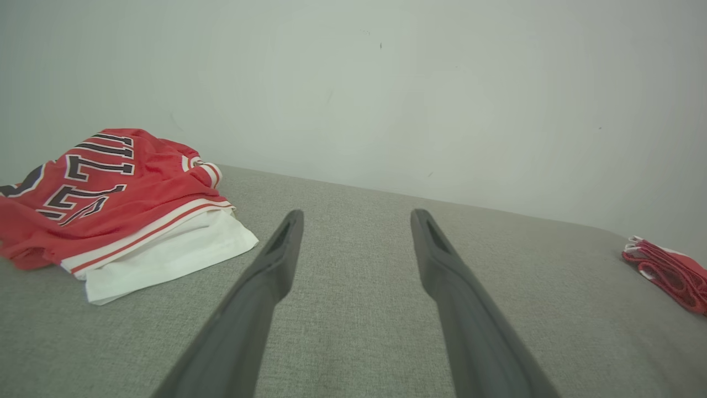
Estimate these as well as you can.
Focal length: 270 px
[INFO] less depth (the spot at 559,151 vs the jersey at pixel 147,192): jersey at pixel 147,192
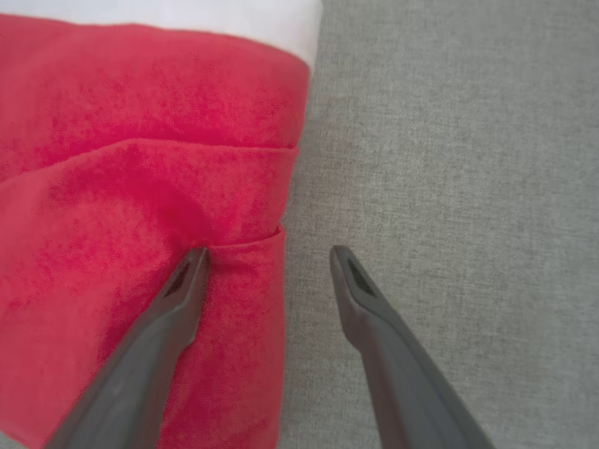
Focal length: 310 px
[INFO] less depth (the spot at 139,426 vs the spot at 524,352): spot at 139,426
